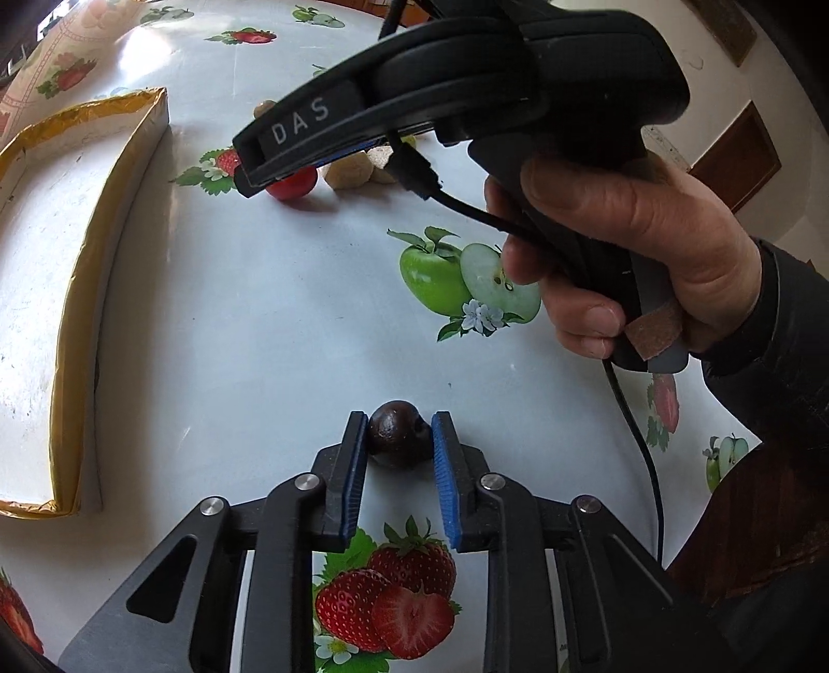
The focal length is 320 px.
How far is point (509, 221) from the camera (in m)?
0.099
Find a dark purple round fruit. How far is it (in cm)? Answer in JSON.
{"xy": [398, 438], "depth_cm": 11.0}
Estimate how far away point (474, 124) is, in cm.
5.8
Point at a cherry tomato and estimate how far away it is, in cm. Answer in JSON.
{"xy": [300, 183], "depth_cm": 16.5}
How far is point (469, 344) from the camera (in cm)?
16.0
